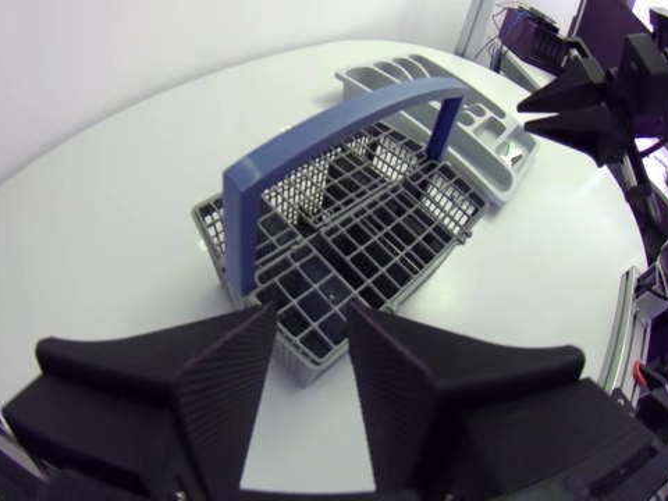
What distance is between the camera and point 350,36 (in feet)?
2.501

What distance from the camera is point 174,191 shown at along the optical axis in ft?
1.218

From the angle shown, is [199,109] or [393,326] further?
[199,109]

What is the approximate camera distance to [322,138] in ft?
0.450

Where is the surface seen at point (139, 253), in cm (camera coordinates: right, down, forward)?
(-22.4, 0.8, 31.7)

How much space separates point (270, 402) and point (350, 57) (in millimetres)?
729

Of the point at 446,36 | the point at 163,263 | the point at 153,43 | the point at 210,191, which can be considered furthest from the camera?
the point at 446,36

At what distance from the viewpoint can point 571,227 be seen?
1.508ft

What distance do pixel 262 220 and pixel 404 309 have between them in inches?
7.54

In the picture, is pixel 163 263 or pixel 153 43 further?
pixel 153 43

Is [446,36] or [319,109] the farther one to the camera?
[446,36]

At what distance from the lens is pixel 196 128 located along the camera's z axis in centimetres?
44.2

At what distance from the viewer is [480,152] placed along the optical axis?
1.536ft

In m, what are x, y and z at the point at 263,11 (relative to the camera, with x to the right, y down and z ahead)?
(-0.146, -0.514, 0.527)

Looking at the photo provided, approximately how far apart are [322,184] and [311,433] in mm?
220

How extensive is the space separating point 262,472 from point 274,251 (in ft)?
0.657

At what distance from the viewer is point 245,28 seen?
0.532 m

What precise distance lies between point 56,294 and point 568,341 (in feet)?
2.167

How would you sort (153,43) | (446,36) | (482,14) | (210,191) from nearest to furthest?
(210,191), (153,43), (482,14), (446,36)

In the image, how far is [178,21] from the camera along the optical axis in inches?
16.40

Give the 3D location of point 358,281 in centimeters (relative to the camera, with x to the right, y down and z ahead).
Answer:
(1.7, 2.1, 21.3)

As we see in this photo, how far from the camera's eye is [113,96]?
430 mm

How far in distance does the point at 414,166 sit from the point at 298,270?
153 mm
